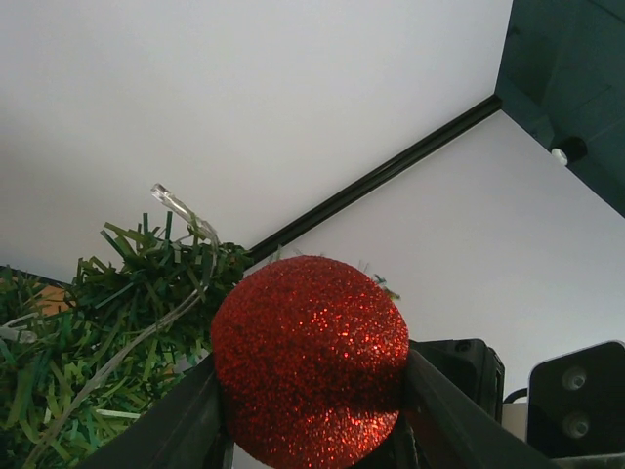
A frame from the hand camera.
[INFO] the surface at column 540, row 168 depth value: 0.799m
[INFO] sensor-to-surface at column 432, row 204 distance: 0.848m
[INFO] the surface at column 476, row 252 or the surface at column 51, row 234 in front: the surface at column 51, row 234
